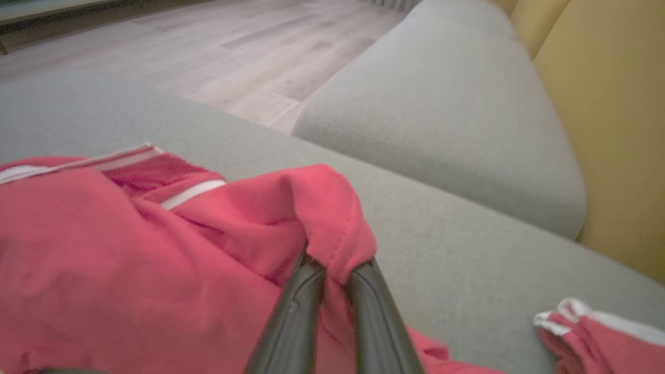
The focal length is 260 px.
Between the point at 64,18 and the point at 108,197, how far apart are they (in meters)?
2.52

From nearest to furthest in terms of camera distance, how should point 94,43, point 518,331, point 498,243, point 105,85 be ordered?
point 518,331 → point 498,243 → point 105,85 → point 94,43

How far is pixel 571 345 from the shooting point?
0.552 ft

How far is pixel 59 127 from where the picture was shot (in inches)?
11.59

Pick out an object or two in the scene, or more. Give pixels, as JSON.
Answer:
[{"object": "garment", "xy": [156, 249]}]

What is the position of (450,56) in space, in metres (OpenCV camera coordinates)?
(0.326, -0.422, 0.699)

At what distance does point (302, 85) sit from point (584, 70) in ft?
3.50

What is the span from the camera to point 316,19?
83.25 inches

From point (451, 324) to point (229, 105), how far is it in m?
1.15

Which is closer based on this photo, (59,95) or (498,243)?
(498,243)

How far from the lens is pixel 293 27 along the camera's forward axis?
1.90 metres

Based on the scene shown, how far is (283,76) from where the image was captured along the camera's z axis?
4.352ft

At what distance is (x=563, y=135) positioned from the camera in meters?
0.52

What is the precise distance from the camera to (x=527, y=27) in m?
1.24

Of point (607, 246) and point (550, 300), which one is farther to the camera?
point (607, 246)

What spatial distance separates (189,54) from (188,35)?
0.33 m

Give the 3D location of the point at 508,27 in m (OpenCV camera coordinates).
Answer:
(0.872, -0.900, 1.223)

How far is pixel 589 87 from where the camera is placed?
1.906 ft
